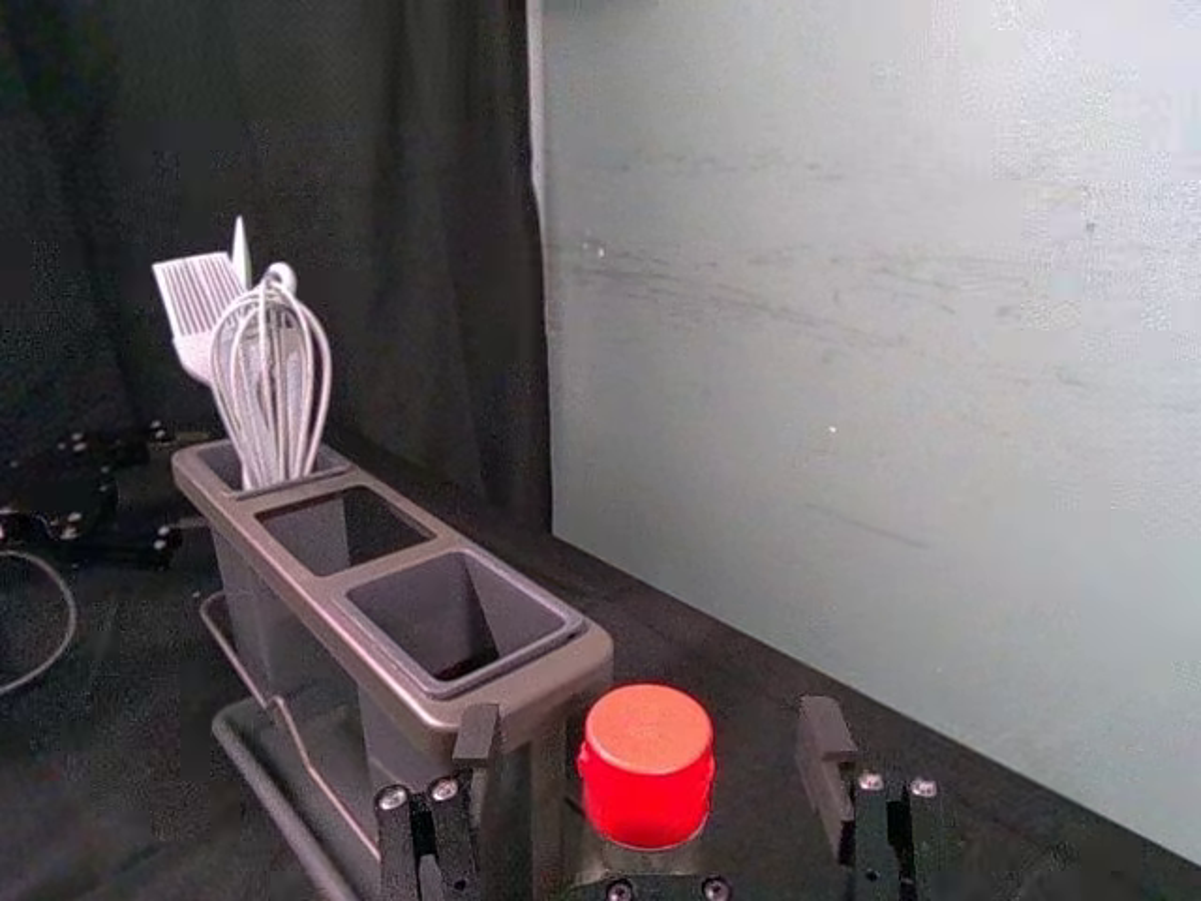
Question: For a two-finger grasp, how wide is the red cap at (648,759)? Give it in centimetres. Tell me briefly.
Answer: For the red cap at (648,759), the width is 3 cm.

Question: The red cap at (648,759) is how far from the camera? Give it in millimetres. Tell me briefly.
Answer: In camera coordinates, the red cap at (648,759) has a depth of 159 mm.

